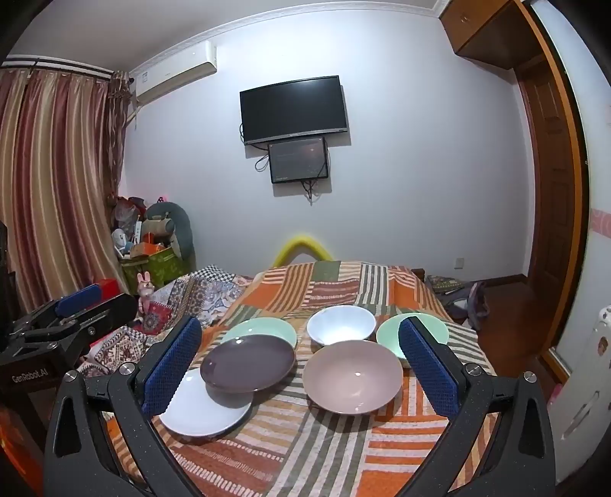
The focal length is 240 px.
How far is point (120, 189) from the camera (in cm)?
177.4
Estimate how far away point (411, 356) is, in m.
0.092
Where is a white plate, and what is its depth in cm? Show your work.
Pixel: (338, 323)
Opposite edges: (307, 329), (375, 318)
Size in pixels = sqrt((375 - 307)^2 + (329 - 318)^2) = 69 px
Physical size: about 14.7 cm
Distance from the camera = focal length * physical size / size in pixels = 240 * 14.7 / 69 = 51.1 cm
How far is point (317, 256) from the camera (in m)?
1.741
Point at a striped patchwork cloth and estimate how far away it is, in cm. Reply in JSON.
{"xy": [291, 447], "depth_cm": 25.2}
